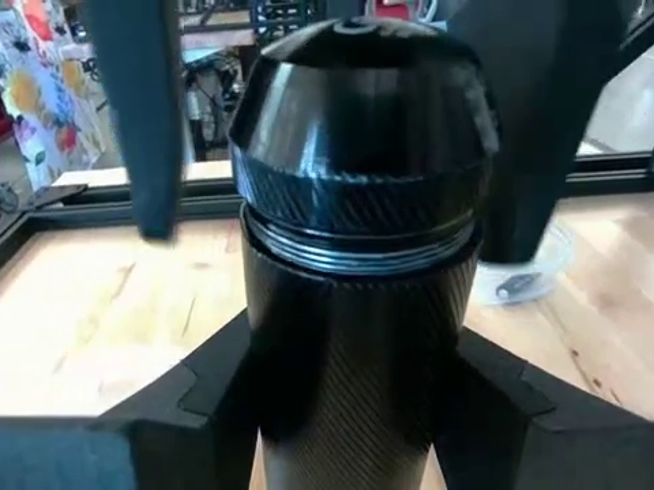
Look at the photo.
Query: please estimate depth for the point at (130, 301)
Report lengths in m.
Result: 0.388
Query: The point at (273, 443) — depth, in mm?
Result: 89
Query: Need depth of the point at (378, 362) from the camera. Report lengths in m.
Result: 0.073
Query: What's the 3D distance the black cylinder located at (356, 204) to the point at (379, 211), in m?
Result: 0.003
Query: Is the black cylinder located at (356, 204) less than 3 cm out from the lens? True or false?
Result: false
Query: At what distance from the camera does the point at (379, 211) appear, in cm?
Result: 6.2
